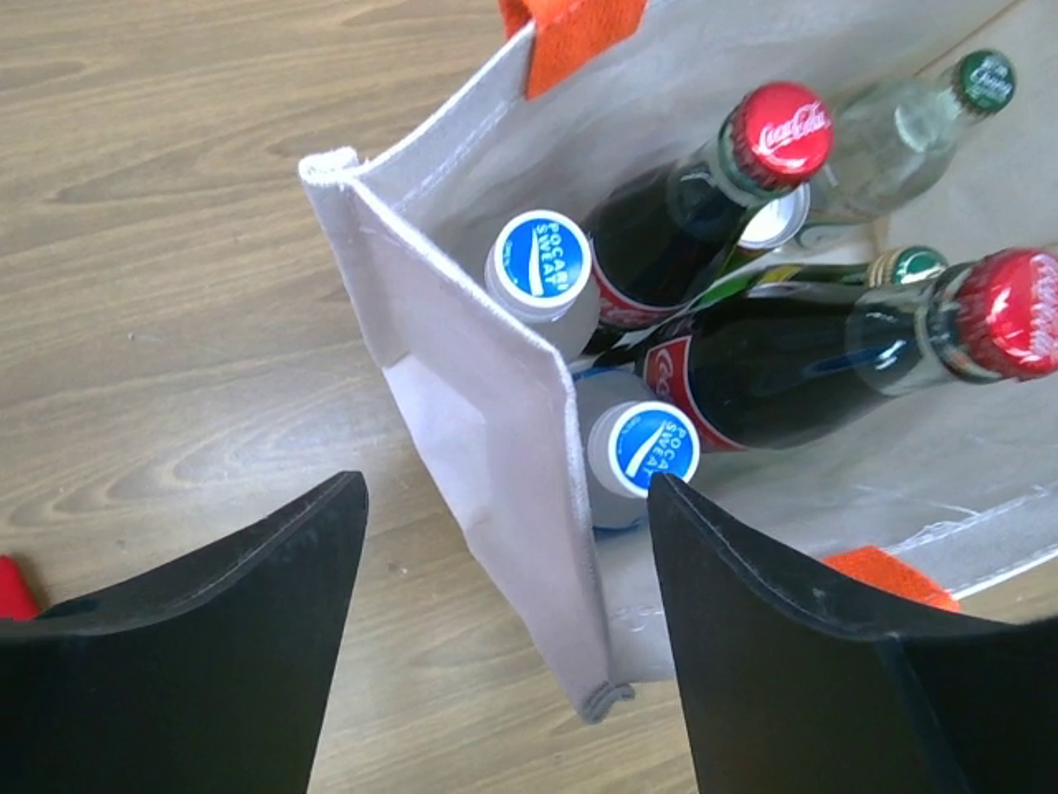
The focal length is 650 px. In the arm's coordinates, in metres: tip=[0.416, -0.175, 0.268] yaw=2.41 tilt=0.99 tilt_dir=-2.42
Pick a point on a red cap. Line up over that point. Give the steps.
Red cap: at (781, 124)
Where the gripper would land: (450, 478)
Error right in the image ≈ 0.071 m
Error up in the image ≈ 0.093 m
Image right, in the arm's axes = (cos(yaw), sin(yaw)) = (cos(2.41), sin(2.41)) = (-0.744, 0.668)
Image up, in the arm's axes = (-sin(yaw), cos(yaw)) = (-0.668, -0.744)
Move = error right · image right + error up · image up = 0.071 · (-0.744, 0.668) + 0.093 · (-0.668, -0.744) = (-0.115, -0.022) m
Target = tip + move = (0.416, -0.175) + (-0.115, -0.022) = (0.301, -0.197) m
Length of the move = √((-0.115)² + (-0.022)²) = 0.117 m
Already lined up (within 0.02 m)? 0.117 ≥ 0.02, so no
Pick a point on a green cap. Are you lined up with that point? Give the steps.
Green cap: at (986, 81)
Where the gripper would land: (450, 478)
Error right in the image ≈ 0.212 m
Error up in the image ≈ 0.167 m
Image right, in the arm's axes = (cos(yaw), sin(yaw)) = (cos(2.41), sin(2.41)) = (-0.744, 0.668)
Image up, in the arm's axes = (-sin(yaw), cos(yaw)) = (-0.668, -0.744)
Move = error right · image right + error up · image up = 0.212 · (-0.744, 0.668) + 0.167 · (-0.668, -0.744) = (-0.269, 0.017) m
Target = tip + move = (0.416, -0.175) + (-0.269, 0.017) = (0.147, -0.158) m
Length of the move = √((-0.269)² + 0.017²) = 0.270 m
Lined up (within 0.02 m)? 0.270 ≥ 0.02, so no
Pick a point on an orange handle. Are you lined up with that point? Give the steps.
Orange handle: at (579, 32)
Where the gripper would land: (450, 478)
Error right in the image ≈ 0.017 m
Error up in the image ≈ 0.112 m
Image right, in the arm's axes = (cos(yaw), sin(yaw)) = (cos(2.41), sin(2.41)) = (-0.744, 0.668)
Image up, in the arm's axes = (-sin(yaw), cos(yaw)) = (-0.668, -0.744)
Move = error right · image right + error up · image up = 0.017 · (-0.744, 0.668) + 0.112 · (-0.668, -0.744) = (-0.087, -0.072) m
Target = tip + move = (0.416, -0.175) + (-0.087, -0.072) = (0.329, -0.247) m
Length of the move = √((-0.087)² + (-0.072)²) = 0.113 m
Lined up (within 0.02 m)? 0.113 ≥ 0.02, so no
